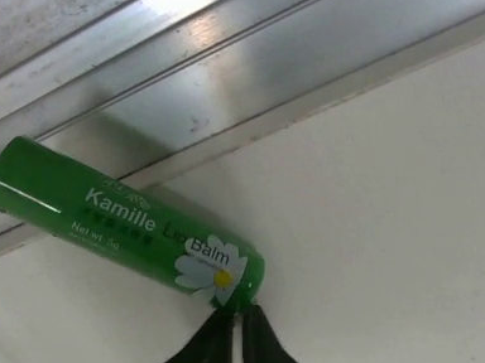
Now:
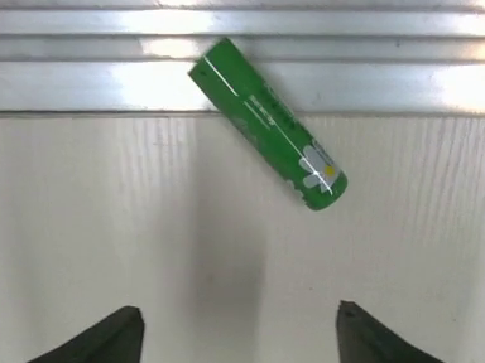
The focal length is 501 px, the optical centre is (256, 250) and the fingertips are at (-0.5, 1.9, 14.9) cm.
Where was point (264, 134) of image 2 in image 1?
[116, 257]
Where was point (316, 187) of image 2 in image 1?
[212, 301]
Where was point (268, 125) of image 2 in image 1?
[112, 250]
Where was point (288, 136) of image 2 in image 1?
[146, 258]
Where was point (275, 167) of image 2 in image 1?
[159, 278]
